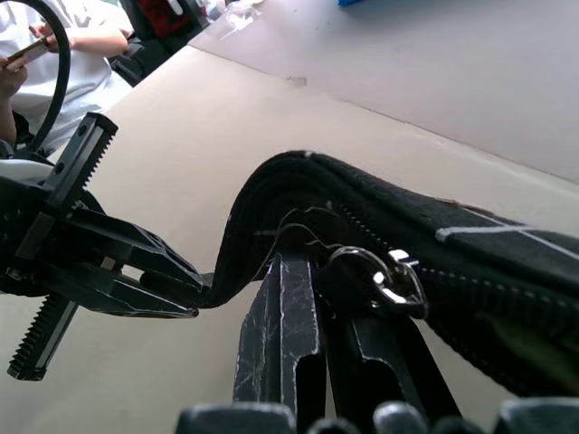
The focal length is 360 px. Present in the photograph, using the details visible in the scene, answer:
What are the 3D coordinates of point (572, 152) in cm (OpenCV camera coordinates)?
(15.1, -3.4, 18.5)

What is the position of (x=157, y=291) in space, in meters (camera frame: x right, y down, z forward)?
(-0.048, 0.028, 0.132)

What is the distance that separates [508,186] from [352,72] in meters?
0.183

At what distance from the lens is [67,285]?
0.136 meters

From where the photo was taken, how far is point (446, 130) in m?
0.234

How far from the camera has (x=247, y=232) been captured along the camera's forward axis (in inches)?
3.93

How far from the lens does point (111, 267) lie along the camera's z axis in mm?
148

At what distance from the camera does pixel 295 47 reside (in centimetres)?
41.2

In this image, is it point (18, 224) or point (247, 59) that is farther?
point (247, 59)

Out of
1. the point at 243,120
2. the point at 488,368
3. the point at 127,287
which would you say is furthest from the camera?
the point at 243,120

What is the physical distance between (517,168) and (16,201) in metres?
0.240

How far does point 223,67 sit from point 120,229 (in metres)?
0.408

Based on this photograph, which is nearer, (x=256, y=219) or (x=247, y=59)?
(x=256, y=219)

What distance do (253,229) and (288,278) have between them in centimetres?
3.1

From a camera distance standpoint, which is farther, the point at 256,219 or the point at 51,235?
the point at 51,235

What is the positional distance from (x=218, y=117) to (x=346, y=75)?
0.160m

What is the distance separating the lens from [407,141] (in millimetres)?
245

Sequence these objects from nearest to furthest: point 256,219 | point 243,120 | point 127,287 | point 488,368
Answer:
1. point 488,368
2. point 256,219
3. point 127,287
4. point 243,120

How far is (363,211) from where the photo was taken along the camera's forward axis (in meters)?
0.070

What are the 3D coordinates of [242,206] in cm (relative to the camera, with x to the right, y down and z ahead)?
(-1.2, -0.3, 9.7)

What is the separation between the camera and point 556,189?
17.8 centimetres

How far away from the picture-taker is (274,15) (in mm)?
513

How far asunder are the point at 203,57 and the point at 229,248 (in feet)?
1.760
